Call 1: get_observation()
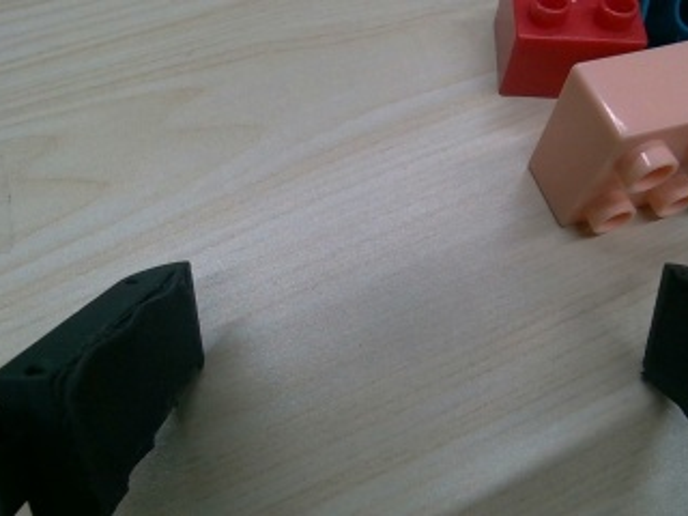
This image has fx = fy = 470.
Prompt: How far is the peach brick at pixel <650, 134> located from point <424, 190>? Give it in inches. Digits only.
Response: 2.0

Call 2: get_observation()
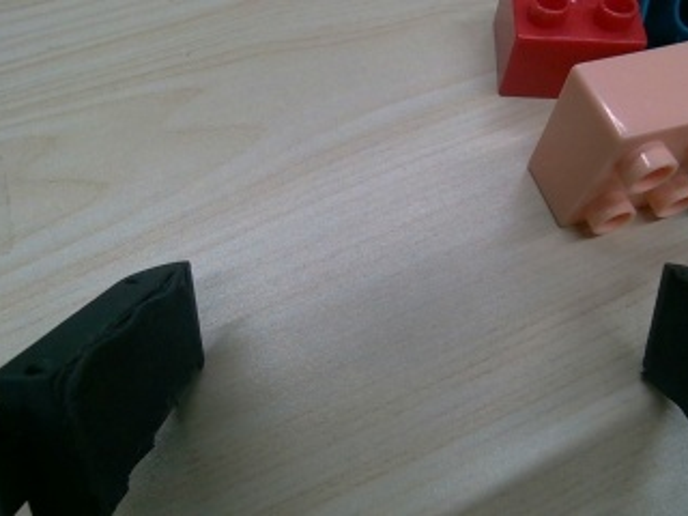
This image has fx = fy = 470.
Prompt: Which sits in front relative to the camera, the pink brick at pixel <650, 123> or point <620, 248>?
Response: pink brick at pixel <650, 123>

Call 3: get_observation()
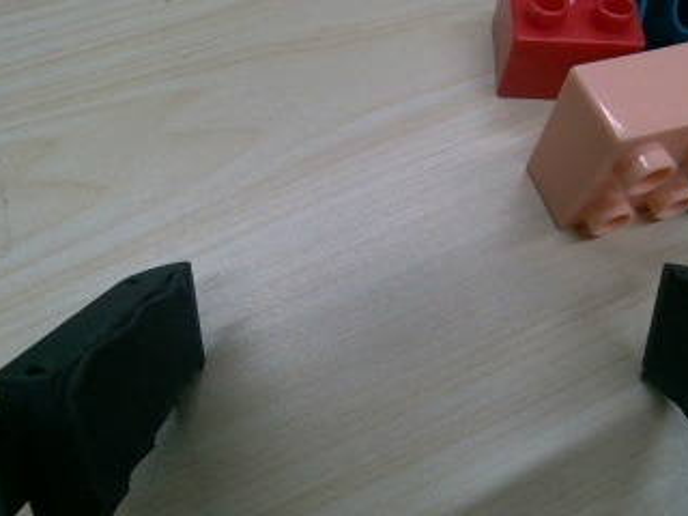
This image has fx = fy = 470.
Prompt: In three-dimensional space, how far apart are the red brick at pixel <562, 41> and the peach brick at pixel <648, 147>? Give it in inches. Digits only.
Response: 1.7

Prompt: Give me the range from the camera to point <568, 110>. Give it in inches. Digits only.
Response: 3.5

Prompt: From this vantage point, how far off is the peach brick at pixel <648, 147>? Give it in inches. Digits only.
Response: 3.2

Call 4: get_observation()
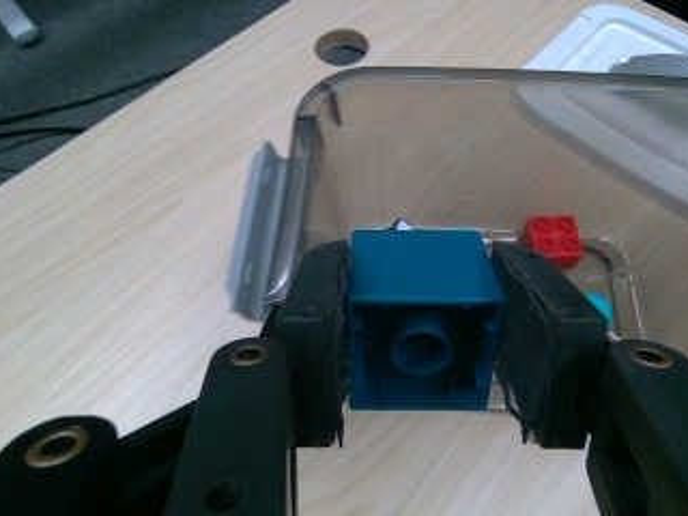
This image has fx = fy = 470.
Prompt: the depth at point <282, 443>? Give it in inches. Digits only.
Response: 2.2

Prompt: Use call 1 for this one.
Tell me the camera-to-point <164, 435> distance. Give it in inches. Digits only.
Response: 3.7

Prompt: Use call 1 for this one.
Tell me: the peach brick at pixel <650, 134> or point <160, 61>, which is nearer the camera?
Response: peach brick at pixel <650, 134>

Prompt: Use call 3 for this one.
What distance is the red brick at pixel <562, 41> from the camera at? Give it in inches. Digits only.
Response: 4.3

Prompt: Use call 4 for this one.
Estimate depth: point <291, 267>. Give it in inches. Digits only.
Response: 7.5

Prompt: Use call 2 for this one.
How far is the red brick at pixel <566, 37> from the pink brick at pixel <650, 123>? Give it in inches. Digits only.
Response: 1.6

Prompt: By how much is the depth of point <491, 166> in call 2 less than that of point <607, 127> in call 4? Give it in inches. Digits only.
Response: 5.1

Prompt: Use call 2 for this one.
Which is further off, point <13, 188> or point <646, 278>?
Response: point <13, 188>

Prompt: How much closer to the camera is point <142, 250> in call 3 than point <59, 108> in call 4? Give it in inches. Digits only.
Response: 46.9

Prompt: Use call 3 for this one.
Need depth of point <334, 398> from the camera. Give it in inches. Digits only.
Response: 3.7

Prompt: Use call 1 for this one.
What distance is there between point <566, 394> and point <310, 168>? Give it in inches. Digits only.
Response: 3.1

